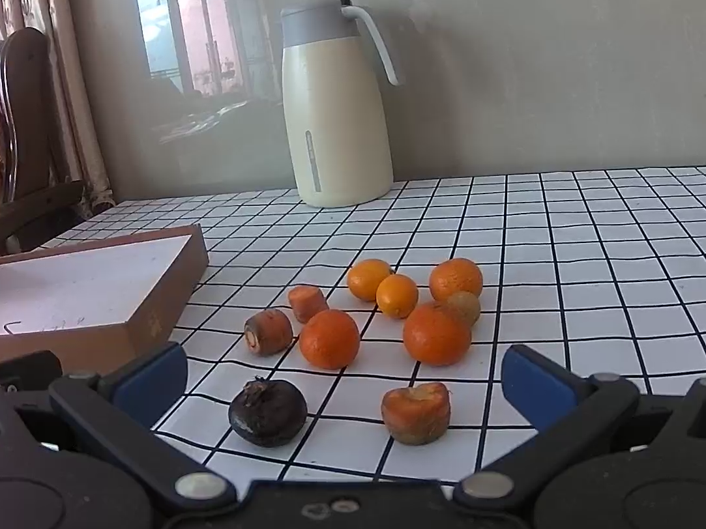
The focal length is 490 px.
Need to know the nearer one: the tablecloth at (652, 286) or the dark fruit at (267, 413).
dark fruit
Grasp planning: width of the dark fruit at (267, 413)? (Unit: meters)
0.039
